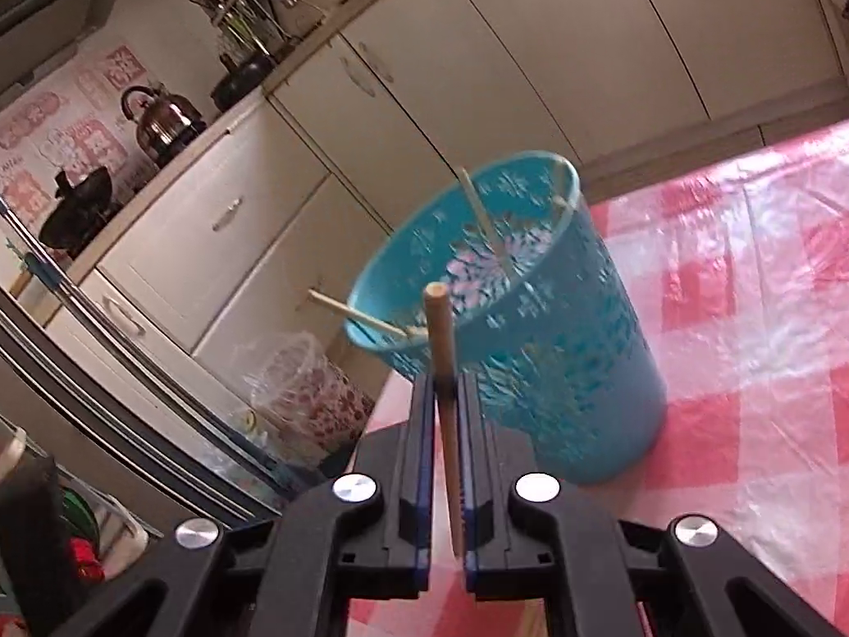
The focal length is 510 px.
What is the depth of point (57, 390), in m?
0.52
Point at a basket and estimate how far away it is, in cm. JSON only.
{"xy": [553, 345], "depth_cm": 20.2}
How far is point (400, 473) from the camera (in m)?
0.08
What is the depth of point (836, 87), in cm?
85.0
